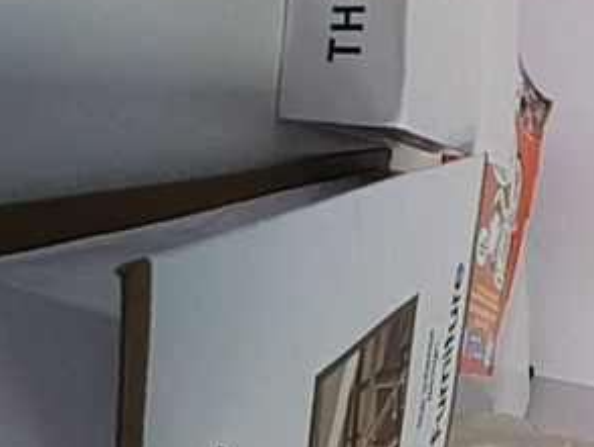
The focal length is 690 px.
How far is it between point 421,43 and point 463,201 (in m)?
0.068

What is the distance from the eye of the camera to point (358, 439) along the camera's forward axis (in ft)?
0.586

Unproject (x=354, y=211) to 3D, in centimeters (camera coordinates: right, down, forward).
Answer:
(1.3, -0.3, 15.4)

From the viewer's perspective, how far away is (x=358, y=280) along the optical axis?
16.1cm

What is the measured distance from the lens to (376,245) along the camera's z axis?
170mm

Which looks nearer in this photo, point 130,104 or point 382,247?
point 130,104

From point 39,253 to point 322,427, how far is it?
7.8 cm

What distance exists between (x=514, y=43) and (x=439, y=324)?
0.155 m

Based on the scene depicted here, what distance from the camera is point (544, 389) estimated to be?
1055 millimetres

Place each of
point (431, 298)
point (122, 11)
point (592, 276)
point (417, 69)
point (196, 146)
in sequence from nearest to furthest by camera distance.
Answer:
point (122, 11) < point (196, 146) < point (417, 69) < point (431, 298) < point (592, 276)

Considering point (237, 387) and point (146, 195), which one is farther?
point (146, 195)

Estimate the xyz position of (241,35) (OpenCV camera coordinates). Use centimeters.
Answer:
(-1.4, -5.1, 18.2)

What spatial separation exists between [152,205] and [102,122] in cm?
2.5

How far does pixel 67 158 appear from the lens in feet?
0.433

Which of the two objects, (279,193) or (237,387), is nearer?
(237,387)

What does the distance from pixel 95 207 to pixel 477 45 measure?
17.9cm

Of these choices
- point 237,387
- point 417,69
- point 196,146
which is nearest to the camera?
point 237,387

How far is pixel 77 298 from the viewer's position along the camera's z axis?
0.087 meters

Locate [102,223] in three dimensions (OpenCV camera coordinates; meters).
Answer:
(-0.041, 0.000, 0.141)

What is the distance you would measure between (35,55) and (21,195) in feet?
0.088

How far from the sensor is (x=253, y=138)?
0.193 metres

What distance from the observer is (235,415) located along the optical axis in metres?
0.115

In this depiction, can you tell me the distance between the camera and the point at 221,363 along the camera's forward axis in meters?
0.109
